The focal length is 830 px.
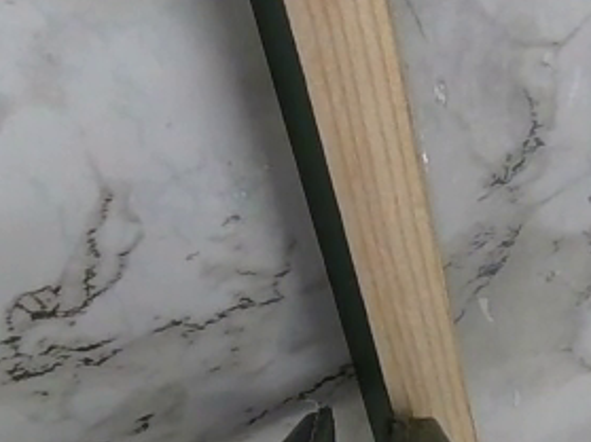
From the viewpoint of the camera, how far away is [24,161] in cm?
13.2

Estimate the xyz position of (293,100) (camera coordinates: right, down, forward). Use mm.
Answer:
(0, -19, 136)

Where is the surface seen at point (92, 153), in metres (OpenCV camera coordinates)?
(-0.031, -0.010, 0.134)

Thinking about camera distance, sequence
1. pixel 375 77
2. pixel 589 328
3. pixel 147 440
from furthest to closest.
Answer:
1. pixel 589 328
2. pixel 147 440
3. pixel 375 77

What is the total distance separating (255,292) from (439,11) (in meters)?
0.06

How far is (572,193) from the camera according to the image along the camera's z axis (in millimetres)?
165

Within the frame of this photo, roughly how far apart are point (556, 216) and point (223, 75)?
7.3 centimetres

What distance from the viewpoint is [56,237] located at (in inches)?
5.38

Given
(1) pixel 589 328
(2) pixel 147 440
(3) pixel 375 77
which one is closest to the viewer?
(3) pixel 375 77

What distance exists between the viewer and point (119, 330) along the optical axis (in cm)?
14.4

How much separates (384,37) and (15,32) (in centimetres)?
5.3

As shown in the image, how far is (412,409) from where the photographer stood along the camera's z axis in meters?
0.15

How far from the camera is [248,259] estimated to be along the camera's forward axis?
148 mm

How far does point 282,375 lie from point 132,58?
0.06 m

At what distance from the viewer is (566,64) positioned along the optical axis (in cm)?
15.5

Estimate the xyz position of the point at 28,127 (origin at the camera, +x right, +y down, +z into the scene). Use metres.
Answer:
(-0.039, -0.013, 0.130)

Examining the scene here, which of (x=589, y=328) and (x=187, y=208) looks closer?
(x=187, y=208)

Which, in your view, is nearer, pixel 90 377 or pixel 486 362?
pixel 90 377

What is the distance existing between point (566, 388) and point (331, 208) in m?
0.08

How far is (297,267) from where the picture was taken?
151 mm

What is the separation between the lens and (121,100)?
5.25 inches

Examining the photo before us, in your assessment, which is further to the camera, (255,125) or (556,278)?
(556,278)

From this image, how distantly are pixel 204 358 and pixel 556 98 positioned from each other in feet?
0.27
